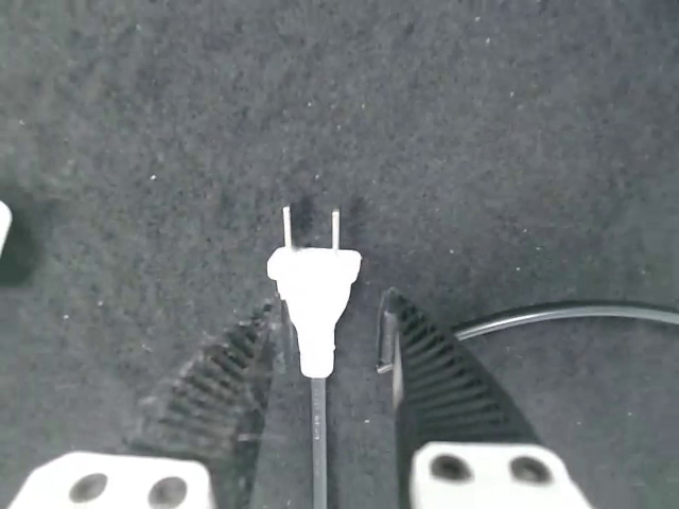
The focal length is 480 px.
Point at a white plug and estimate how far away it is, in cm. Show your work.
Location: (314, 278)
Opposite edges: (276, 281), (347, 300)
Span in pixels = √((347 - 276)² + (300 - 281)²) = 73 px
Actual span ≈ 1.9 cm
Distance from the camera = focal length × actual span / span in pixels = 480 × 1.9 / 73 = 12.5 cm
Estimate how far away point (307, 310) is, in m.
0.122
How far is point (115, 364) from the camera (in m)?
0.145
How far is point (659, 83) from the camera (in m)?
0.124
